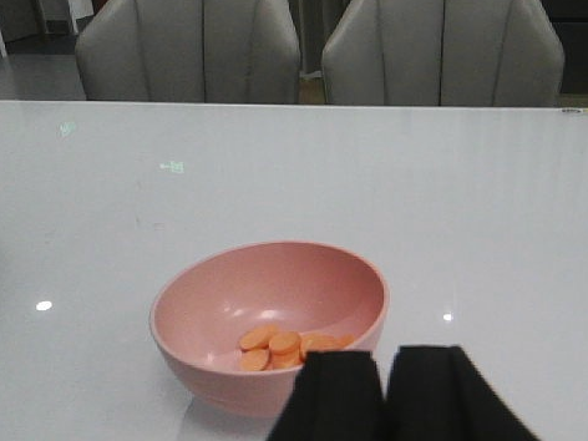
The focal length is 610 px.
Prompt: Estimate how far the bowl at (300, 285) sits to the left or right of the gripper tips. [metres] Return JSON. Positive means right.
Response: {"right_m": -0.053}

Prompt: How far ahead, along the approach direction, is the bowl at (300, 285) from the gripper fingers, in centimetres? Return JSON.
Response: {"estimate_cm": 28.3}

